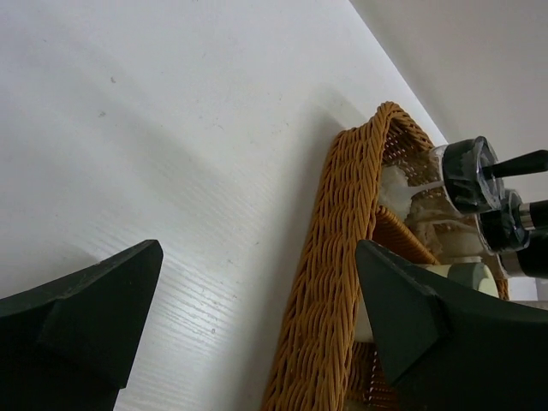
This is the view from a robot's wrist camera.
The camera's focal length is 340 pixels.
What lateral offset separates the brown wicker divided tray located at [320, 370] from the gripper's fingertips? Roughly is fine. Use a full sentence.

Centering the tool tip on the brown wicker divided tray calls for a sideways translation of 35 mm to the right.

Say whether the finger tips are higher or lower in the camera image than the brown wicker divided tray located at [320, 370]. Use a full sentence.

The finger tips are higher in the camera image.

